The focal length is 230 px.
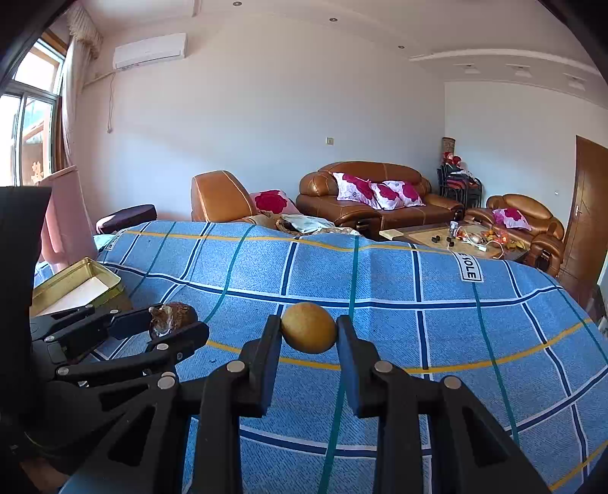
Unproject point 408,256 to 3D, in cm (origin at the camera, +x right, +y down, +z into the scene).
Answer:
(12.6, -0.7, 26.9)

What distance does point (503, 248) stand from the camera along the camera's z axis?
1.252 m

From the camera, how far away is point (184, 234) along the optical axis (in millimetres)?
343

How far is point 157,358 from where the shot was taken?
91mm

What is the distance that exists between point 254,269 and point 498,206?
3692 mm

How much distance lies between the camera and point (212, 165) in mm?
2154

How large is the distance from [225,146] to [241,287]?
2.349 metres

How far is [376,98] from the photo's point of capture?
2552 mm

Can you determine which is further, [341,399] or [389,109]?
[389,109]

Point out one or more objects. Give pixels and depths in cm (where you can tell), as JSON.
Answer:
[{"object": "brown fruit", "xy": [173, 315], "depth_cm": 13.8}, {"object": "coffee table", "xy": [420, 237], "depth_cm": 142.3}, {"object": "gold tin", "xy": [87, 270]}, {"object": "yellow-brown round fruit", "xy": [308, 333], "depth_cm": 10.6}]

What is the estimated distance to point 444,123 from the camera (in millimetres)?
3223

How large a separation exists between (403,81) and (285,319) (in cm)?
403.2

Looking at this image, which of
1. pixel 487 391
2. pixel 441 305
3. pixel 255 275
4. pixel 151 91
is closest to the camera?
pixel 487 391

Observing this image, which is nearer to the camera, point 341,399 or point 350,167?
point 341,399

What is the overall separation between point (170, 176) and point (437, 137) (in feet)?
13.685

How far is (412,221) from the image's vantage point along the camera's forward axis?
7.459 ft

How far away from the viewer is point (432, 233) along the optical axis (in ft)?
4.967

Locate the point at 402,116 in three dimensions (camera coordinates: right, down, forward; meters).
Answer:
(1.448, -2.205, 2.827)
